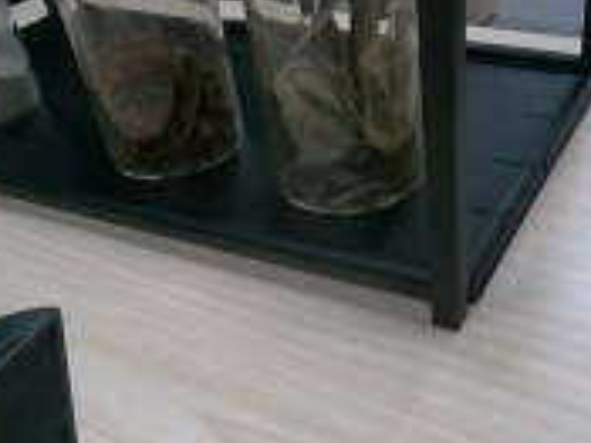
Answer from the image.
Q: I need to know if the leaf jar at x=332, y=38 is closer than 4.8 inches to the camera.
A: no
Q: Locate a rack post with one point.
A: x=444, y=96
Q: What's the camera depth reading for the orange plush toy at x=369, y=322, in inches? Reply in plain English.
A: I don't see any orange plush toy in this image.
